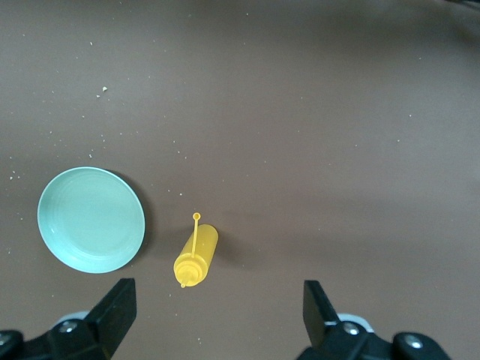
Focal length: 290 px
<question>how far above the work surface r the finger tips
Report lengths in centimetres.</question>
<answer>36.5 centimetres</answer>
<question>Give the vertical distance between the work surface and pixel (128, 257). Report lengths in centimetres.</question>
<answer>2.3 centimetres</answer>
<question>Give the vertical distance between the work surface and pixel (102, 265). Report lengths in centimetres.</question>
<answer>1.8 centimetres</answer>
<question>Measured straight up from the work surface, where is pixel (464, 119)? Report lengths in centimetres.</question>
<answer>0.0 centimetres</answer>
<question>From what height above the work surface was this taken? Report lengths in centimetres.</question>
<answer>51.7 centimetres</answer>
